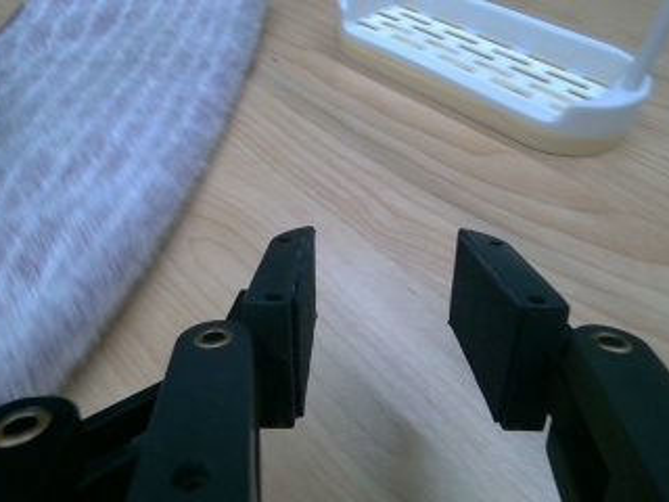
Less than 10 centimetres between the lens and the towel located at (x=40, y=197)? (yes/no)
No.
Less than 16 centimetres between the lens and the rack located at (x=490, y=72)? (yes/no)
No.
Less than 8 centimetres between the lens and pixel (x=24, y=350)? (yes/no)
No.
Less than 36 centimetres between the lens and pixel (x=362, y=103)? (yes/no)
Yes.
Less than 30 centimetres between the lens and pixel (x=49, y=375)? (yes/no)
Yes.
